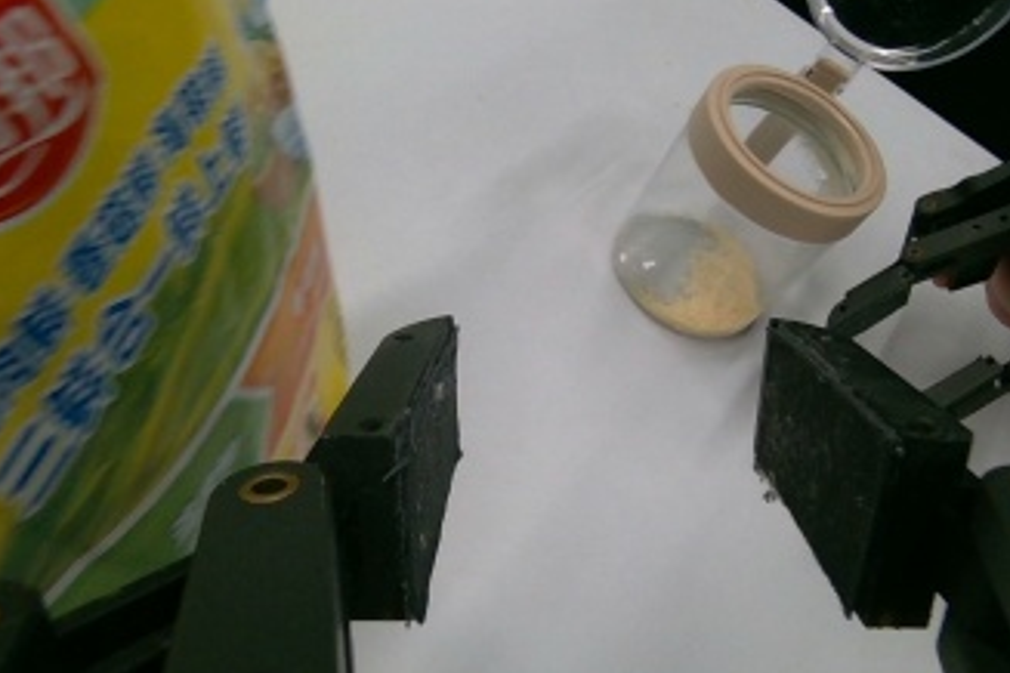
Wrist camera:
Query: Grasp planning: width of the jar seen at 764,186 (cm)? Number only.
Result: 7.1
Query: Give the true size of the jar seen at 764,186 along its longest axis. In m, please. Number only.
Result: 0.117
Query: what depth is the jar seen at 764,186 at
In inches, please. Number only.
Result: 9.3
